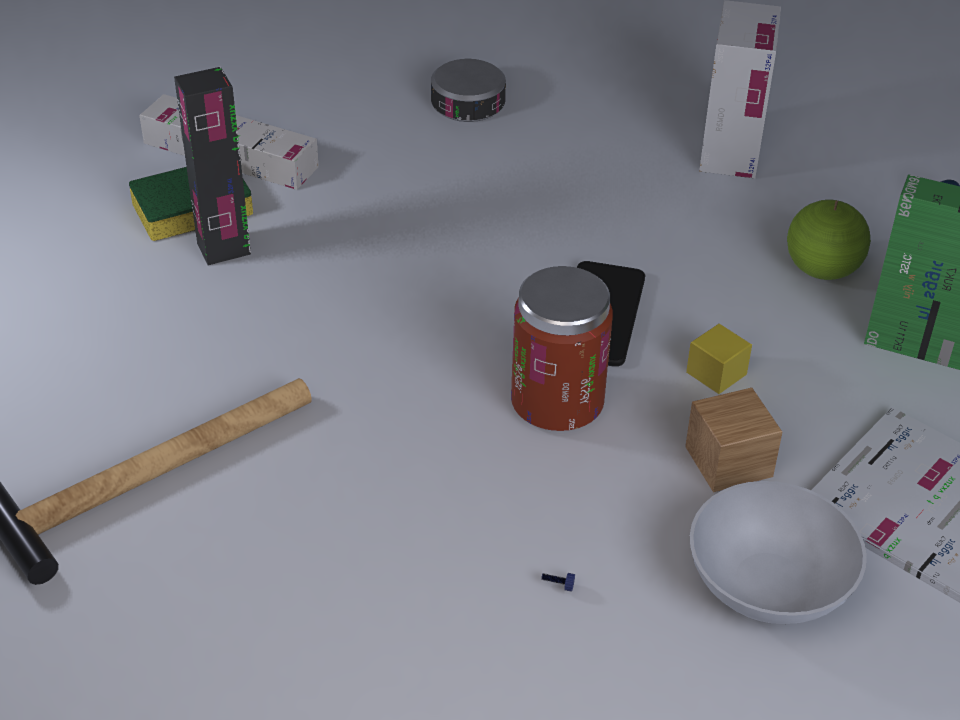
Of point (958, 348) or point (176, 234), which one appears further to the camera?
point (176, 234)

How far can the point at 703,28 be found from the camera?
1905 millimetres

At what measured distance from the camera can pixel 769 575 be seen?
4.150 feet

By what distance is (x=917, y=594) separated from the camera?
1.258 metres

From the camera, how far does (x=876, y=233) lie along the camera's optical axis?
160.8 cm

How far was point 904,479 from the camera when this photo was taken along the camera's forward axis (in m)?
1.339

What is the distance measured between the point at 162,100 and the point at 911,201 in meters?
0.817

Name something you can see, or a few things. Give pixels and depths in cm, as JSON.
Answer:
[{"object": "block", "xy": [718, 358], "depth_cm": 140.4}, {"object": "box", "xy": [257, 144], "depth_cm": 164.3}]

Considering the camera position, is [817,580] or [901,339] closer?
[817,580]

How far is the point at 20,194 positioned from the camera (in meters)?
1.636

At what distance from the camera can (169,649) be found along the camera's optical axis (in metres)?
1.207

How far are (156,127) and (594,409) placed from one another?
61.9cm

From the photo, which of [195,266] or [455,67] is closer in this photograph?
[195,266]

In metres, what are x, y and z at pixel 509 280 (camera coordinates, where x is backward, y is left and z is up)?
(-1.544, -0.029, 0.079)

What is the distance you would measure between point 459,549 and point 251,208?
50.1cm

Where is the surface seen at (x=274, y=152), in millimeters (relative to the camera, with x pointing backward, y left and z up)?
(-1633, 217, 219)

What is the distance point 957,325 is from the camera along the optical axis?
1424mm

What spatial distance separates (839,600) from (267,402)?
521mm
